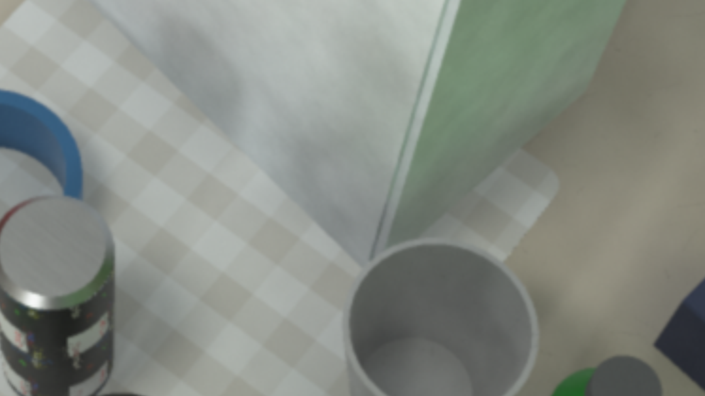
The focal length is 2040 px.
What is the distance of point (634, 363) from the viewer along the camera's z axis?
0.859 meters

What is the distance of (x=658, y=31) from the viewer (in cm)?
109.2

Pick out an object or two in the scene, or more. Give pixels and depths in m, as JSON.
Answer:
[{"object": "cup", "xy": [434, 342], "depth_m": 0.995}]

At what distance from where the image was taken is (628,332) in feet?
3.329

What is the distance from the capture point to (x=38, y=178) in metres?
1.013

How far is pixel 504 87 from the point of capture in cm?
93.1
